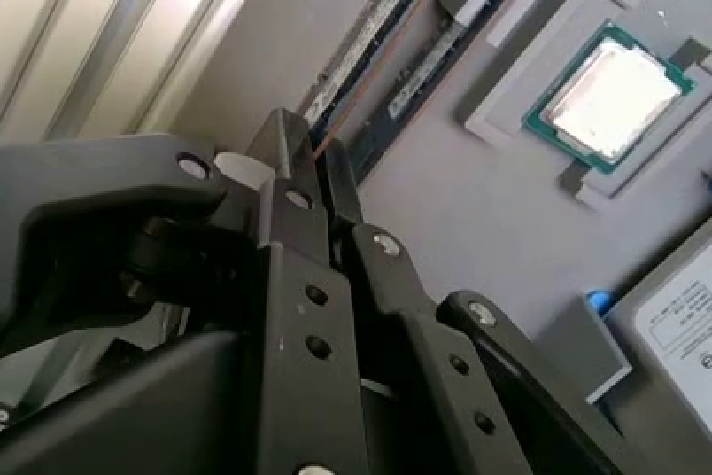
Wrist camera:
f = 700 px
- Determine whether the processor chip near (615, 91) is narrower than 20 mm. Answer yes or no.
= no
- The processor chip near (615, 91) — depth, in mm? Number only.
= 205
